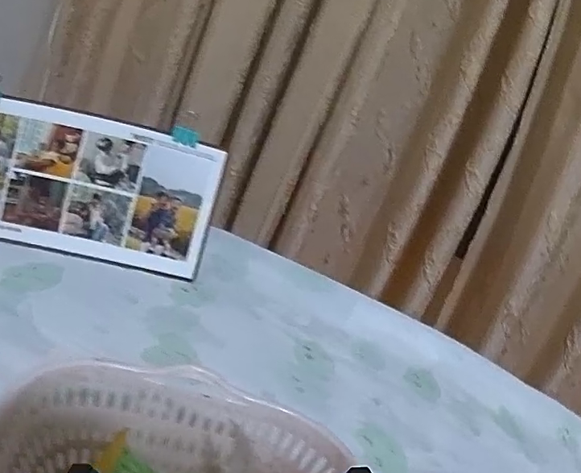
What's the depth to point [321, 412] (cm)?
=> 38.0
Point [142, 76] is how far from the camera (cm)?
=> 103.3
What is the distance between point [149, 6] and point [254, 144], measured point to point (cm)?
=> 42.8
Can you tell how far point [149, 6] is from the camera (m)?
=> 1.034
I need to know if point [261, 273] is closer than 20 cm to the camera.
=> no
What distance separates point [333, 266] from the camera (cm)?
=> 108.4
